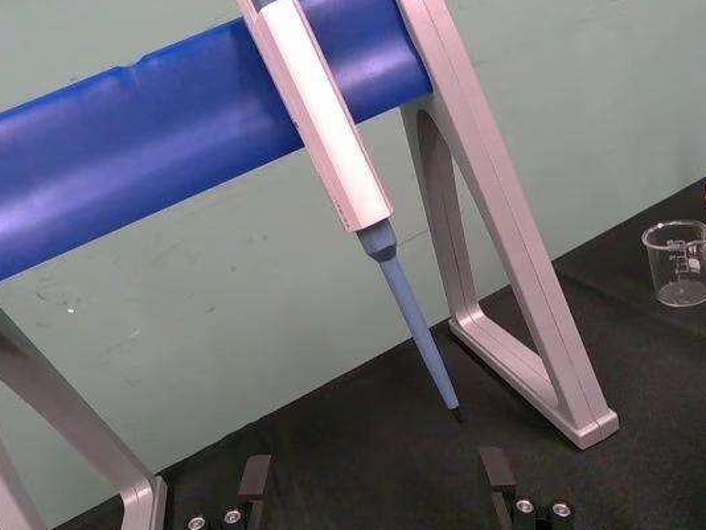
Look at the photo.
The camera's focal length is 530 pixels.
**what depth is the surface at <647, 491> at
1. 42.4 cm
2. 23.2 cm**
2

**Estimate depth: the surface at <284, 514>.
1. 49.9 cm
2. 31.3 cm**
2

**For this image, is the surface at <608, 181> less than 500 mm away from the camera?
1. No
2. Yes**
1

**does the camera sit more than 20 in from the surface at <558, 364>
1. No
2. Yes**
1

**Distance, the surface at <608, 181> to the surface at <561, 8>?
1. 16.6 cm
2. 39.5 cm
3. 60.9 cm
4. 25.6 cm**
4

